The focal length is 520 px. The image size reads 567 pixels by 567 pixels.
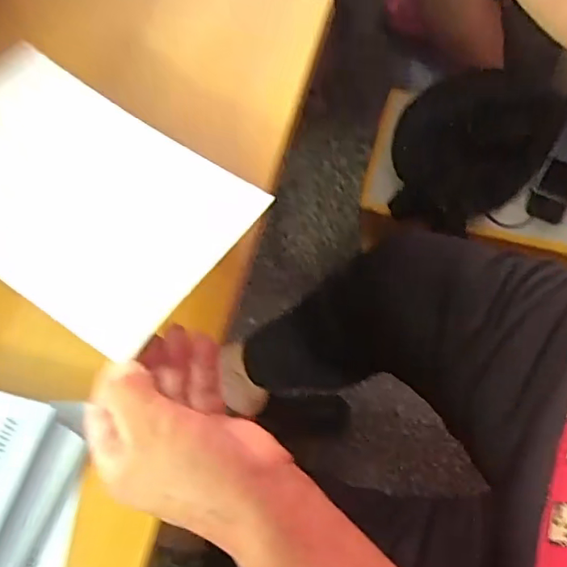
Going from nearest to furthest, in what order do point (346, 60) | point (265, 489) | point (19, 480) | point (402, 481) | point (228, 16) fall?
point (265, 489), point (19, 480), point (228, 16), point (402, 481), point (346, 60)

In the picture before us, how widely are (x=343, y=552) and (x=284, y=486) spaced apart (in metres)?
0.04

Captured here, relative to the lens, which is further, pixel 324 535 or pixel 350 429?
pixel 350 429

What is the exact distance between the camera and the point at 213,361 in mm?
285

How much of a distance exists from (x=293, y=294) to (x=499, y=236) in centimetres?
39.3

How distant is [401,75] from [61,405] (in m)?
1.14

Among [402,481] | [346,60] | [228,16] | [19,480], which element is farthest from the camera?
[346,60]

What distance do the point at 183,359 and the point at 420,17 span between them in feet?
3.60

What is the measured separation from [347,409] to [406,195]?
1.158ft

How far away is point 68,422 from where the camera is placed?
0.30 metres

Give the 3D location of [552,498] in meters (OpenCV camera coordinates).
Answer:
(0.109, 0.086, 0.181)

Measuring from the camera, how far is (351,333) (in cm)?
50.0

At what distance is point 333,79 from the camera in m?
1.26

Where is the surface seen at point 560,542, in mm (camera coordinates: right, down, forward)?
(103, 96, 163)

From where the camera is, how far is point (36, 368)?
0.32 meters

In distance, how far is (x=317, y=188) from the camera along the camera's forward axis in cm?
102.0

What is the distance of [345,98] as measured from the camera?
1279 mm

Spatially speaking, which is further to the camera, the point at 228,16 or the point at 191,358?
the point at 228,16

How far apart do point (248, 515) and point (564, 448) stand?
0.14 meters

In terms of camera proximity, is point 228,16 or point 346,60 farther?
point 346,60

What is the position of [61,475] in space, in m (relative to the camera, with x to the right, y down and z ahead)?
(-0.114, 0.103, 0.281)

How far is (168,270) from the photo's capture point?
29.1 centimetres

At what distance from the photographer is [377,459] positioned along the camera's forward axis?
0.79 metres
